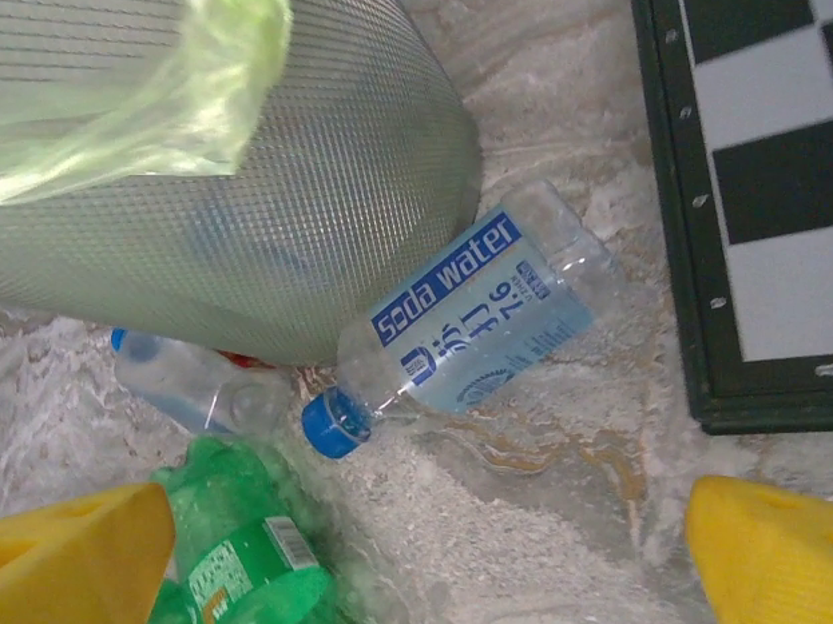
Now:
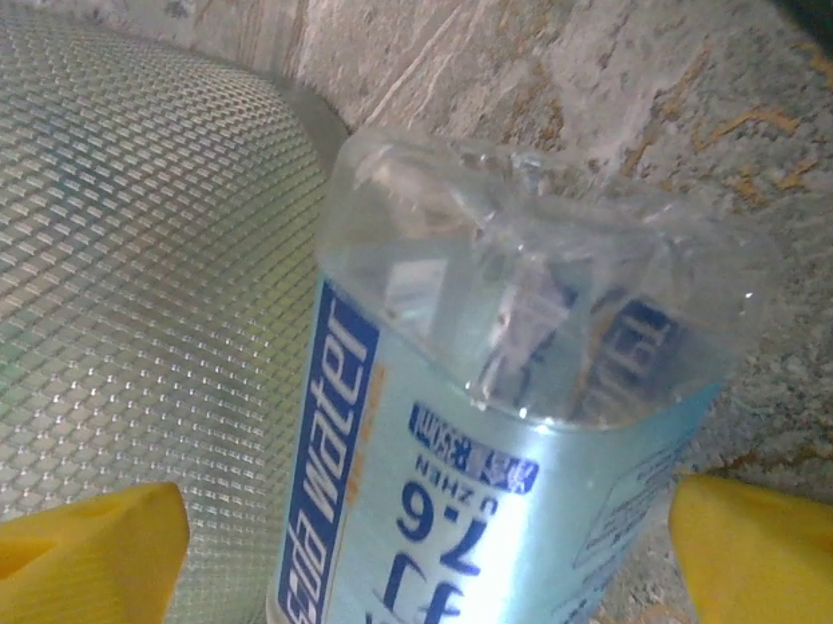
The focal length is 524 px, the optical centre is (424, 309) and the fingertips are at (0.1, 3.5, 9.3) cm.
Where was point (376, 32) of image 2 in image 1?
[525, 120]
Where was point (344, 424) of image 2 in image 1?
[483, 258]
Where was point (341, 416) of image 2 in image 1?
[482, 255]
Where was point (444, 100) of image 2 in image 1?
[539, 173]
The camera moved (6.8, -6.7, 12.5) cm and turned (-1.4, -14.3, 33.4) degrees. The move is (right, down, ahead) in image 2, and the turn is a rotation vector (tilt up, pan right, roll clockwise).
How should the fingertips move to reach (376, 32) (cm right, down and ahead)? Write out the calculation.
In image 1: (525, 120)
Lens distortion: small
Corrected for the turn = (525, 120) rotated by (1.4, 14.3, -33.4) degrees = (527, 31)
Parallax in x = 527 - 376 = 151 px
Pixels from centre = 527 - 424 = 103 px
Depth = (focal length × move right - pixels from centre × move ahead) / parallax = (524 × 6.8 - 103 × 12.5) / 151 = (3563.2 - 1287.5) / 151 = 2275.7 / 151 = 15.1 cm
Right of the camera = (x - centre x) × depth / focal length = (376 - 424) × 15.1 / 524 = -1.4 cm
Down from the camera = (y - centre y) × depth / focal length = (32 - 309) × 15.1 / 524 = -8.0 cm
From the fingertips = (right, down, depth) - fingertips = (-1.4, -8.0, 15.1) - (0.1, 3.5, 9.3) = (-1.5, -11.5, 5.8) cm
Would the fingertips close on that exact spot? no
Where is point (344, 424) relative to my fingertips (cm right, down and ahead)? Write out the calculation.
In image 1: (483, 258)
Lens distortion: small
Corrected for the turn = (483, 258) rotated by (1.4, 14.3, -33.4) degrees = (570, 179)
Parallax in y = 179 - 424 = -245 px
Pixels from centre = 179 - 309 = -130 px
Depth = (focal length × move down - pixels from centre × move ahead) / parallax = (524 × (-6.7) - (-130) × 12.5) / (-245) = (-3510.8 - (-1625)) / (-245) = -1885.8 / (-245) = 7.7 cm
Right of the camera = (x - centre x) × depth / focal length = (344 - 424) × 7.7 / 524 = -1.2 cm
Down from the camera = (y - centre y) × depth / focal length = (424 - 309) × 7.7 / 524 = 1.7 cm
From the fingertips = (right, down, depth) - fingertips = (-1.2, 1.7, 7.7) - (0.1, 3.5, 9.3) = (-1.3, -1.8, -1.6) cm
Would the fingertips close on that exact spot? no
